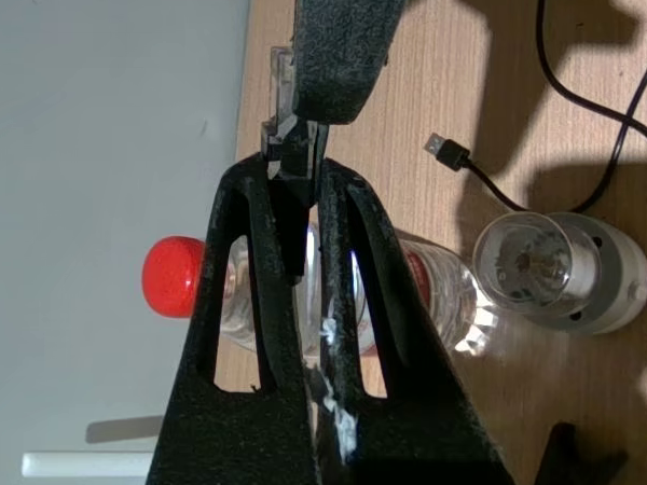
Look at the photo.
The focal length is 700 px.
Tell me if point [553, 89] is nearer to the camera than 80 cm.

yes

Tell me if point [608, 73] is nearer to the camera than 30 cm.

no

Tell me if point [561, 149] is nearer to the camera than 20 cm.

no

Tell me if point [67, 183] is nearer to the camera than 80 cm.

yes

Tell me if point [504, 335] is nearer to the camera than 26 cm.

no

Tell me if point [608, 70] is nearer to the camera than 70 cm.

yes

